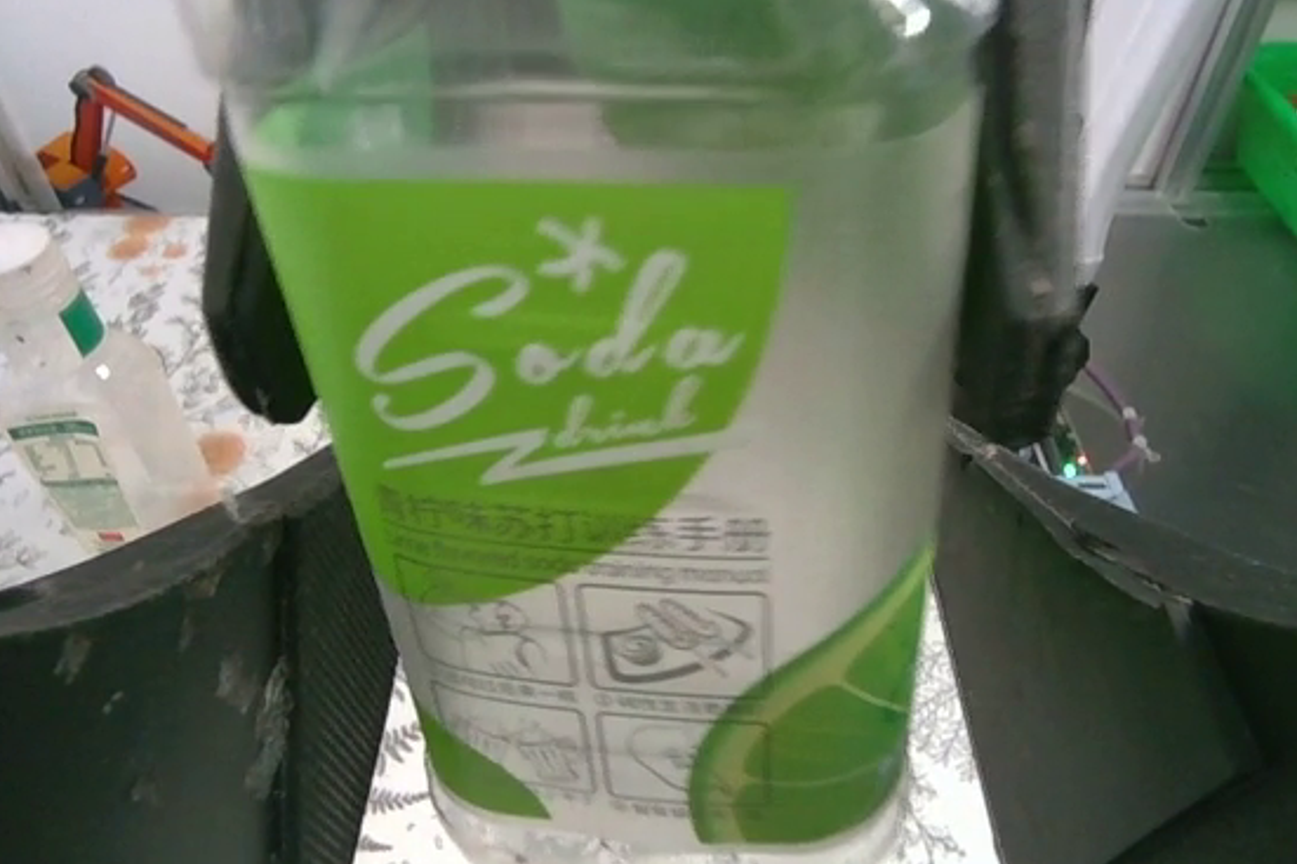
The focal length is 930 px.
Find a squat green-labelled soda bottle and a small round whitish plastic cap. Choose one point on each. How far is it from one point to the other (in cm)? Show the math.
Squat green-labelled soda bottle: pixel (589, 38), depth: about 5.5 cm
Small round whitish plastic cap: pixel (8, 264), depth: about 38.1 cm
Offset in the image plane: about 26.9 cm
Depth offset = 38.1 - 5.5 = 32.6 cm
Straight-line distance = sqrt(offset in the image plane^2 + depth offset^2) = sqrt(26.9^2 + 32.6^2) = 42.3 cm
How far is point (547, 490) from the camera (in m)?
0.07
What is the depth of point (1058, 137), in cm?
6.8
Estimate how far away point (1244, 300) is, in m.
0.69
